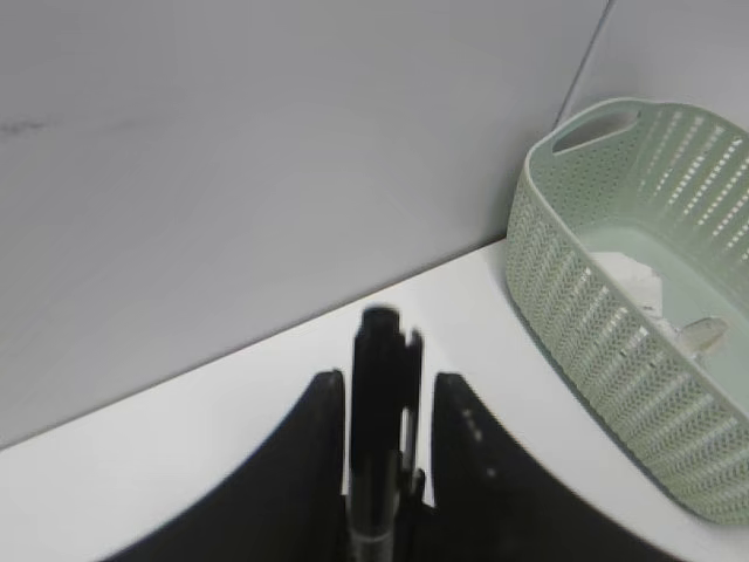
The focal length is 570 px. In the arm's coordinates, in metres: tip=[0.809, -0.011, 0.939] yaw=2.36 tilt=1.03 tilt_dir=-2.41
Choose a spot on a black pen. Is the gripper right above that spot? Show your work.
Black pen: at (380, 410)
Going straight down, the gripper lands at: (386, 410)
Gap right in the image ≈ -0.003 m
Gap up in the image ≈ -0.004 m
Image right, in the arm's axes = (cos(yaw), sin(yaw)) = (cos(2.36), sin(2.36)) = (-0.710, 0.704)
Image up, in the arm's axes = (-sin(yaw), cos(yaw)) = (-0.704, -0.710)
Move = gap right × image right + gap up × image up = -0.003 × (-0.710, 0.704) + (-0.004) × (-0.704, -0.710) = (0.005, 0.001) m
Goal = tip + move = (0.809, -0.011) + (0.005, 0.001) = (0.814, -0.010) m
Length of the move = √(0.005² + 0.001²) = 0.005 m
Lined up (within 0.02 m)? 0.005 < 0.02, so yes
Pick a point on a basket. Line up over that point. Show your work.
Basket: at (609, 340)
Going straight down, the gripper lands at: (386, 410)
Gap right in the image ≈ 0.106 m
Gap up in the image ≈ 0.076 m
Image right, in the arm's axes = (cos(yaw), sin(yaw)) = (cos(2.36), sin(2.36)) = (-0.710, 0.704)
Image up, in the arm's axes = (-sin(yaw), cos(yaw)) = (-0.704, -0.710)
Move = gap right × image right + gap up × image up = 0.106 × (-0.710, 0.704) + 0.076 × (-0.704, -0.710) = (-0.129, 0.021) m
Goal = tip + move = (0.809, -0.011) + (-0.129, 0.021) = (0.680, 0.010) m
Length of the move = √((-0.129)² + 0.021²) = 0.131 m
Lined up before moving (within 0.02 m)? 0.131 ≥ 0.02, so no
